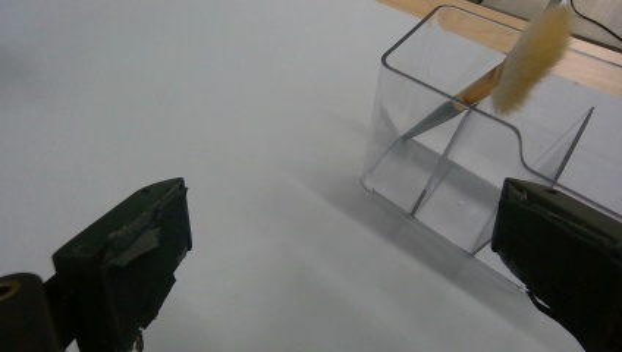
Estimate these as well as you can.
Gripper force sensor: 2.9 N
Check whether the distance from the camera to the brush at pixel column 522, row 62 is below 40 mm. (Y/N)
N
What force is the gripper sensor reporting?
The gripper force sensor reads 2.9 N.
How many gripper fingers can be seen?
Two gripper fingers
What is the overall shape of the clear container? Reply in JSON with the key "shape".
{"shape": "rectangular"}
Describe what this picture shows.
A brush with pale, fluffy bristles leans in a clear, divided plastic container on a white surface, with two dark gripper fingers in the foreground.
